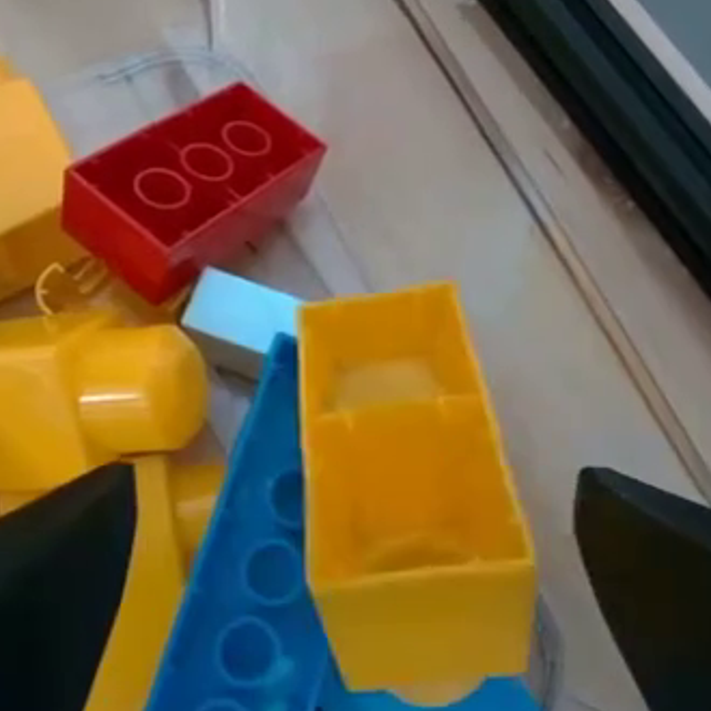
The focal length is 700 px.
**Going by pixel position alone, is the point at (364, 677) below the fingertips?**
Yes.

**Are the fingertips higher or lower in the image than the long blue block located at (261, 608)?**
The fingertips are higher in the image.

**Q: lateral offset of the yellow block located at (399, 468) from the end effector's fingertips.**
My estimate is 0.8 centimeters to the right.

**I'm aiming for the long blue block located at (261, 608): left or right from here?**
I'm going with left.

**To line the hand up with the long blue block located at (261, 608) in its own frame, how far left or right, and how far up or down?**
It's 1.7 centimeters to the left and 3.7 centimeters down.

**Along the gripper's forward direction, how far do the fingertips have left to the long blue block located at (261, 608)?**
Approx. 1.8 centimeters.

